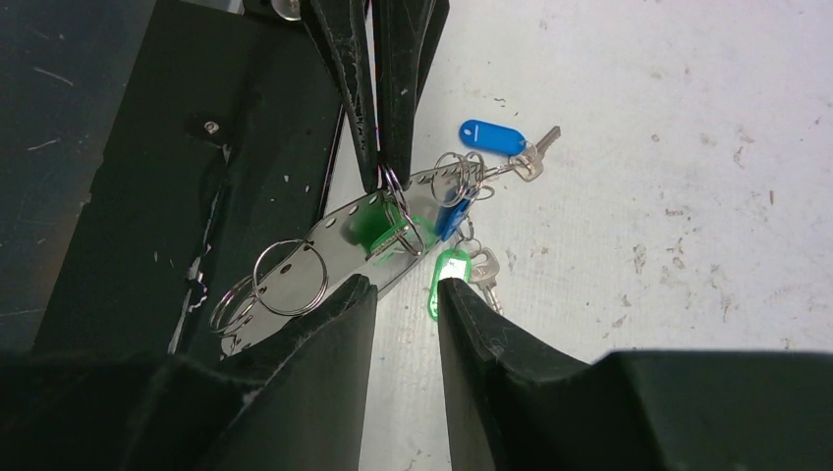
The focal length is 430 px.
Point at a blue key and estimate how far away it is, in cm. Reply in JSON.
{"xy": [484, 136], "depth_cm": 30.4}
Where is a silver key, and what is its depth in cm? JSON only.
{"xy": [527, 161], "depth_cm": 31.0}
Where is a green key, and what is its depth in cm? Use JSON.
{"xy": [452, 267], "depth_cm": 28.1}
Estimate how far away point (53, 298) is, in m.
0.235
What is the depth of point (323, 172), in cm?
28.1
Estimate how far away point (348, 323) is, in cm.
11.0
